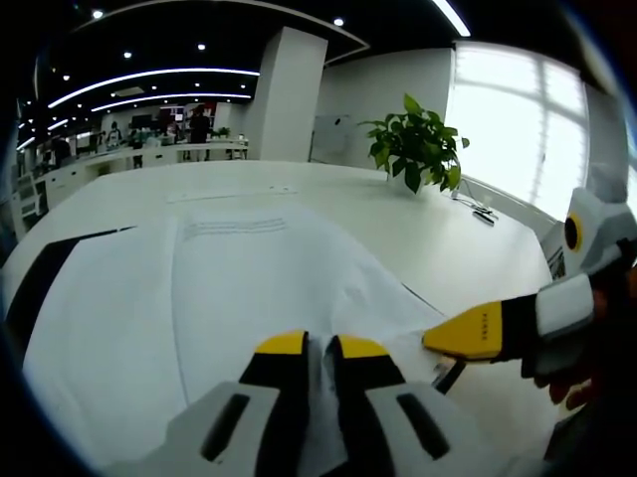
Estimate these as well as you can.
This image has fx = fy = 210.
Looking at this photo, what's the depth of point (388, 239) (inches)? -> Depth: 11.8 inches.
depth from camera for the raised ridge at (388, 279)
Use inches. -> I'd say 7.2 inches.
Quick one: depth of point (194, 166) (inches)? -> The depth is 26.5 inches.
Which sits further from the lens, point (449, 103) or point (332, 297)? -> Farther: point (449, 103)
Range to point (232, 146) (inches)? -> Close to 83.6 inches.
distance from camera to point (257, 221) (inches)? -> 10.3 inches.
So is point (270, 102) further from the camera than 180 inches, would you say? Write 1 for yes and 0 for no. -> 0
